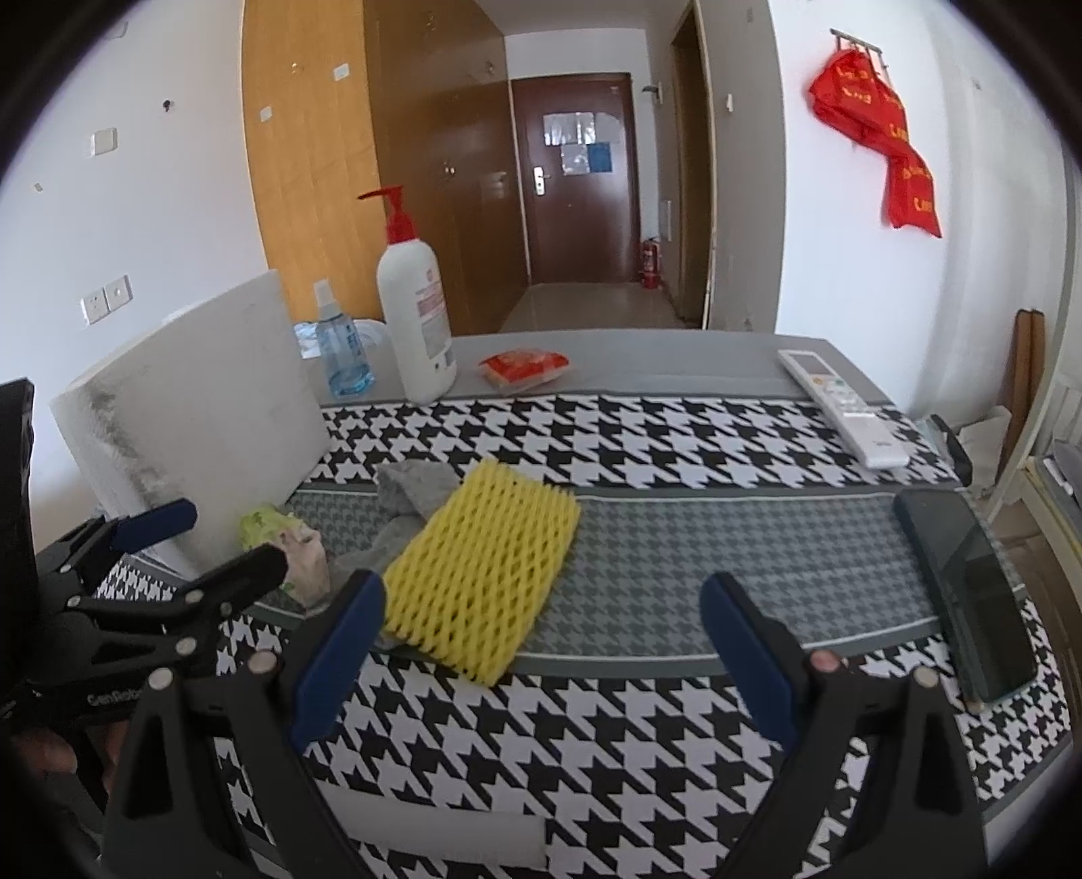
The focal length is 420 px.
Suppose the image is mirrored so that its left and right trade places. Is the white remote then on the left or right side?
left
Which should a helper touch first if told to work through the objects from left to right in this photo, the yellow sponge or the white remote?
the yellow sponge
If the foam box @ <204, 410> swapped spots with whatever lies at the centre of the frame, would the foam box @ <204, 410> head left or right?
right
